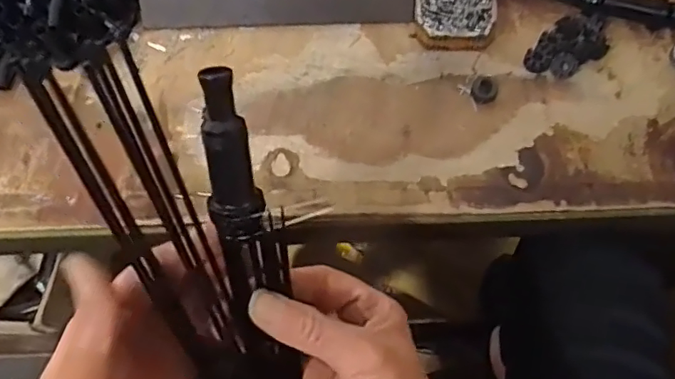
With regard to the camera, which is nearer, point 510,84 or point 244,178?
point 244,178

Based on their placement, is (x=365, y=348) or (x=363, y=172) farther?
(x=363, y=172)

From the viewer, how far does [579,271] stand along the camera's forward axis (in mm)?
415

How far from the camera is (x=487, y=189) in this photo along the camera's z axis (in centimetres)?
37.9

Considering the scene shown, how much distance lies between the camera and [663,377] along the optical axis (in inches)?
14.44

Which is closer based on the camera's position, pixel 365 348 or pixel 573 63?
pixel 365 348

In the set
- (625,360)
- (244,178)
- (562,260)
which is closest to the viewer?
(244,178)

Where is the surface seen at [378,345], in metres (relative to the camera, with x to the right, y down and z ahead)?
(0.020, 0.076, 0.274)

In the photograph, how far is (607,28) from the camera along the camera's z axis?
42.0 centimetres

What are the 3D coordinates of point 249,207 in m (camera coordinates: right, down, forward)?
(-0.038, 0.008, 0.248)

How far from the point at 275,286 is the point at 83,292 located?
8.2cm

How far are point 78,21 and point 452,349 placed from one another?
30.30 inches

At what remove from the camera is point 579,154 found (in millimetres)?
381

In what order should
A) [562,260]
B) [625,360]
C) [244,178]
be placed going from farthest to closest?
[562,260] → [625,360] → [244,178]

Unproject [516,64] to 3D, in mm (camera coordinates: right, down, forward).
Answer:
(136, -95, 418)

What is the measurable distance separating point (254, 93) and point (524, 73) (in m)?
0.205

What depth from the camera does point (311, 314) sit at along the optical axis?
271 mm

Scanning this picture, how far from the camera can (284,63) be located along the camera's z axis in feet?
1.439

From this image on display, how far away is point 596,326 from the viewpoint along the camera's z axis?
398mm

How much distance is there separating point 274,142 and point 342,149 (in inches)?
1.97

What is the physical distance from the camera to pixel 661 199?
361 millimetres

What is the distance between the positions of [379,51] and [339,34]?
37mm

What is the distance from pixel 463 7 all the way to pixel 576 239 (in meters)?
0.199
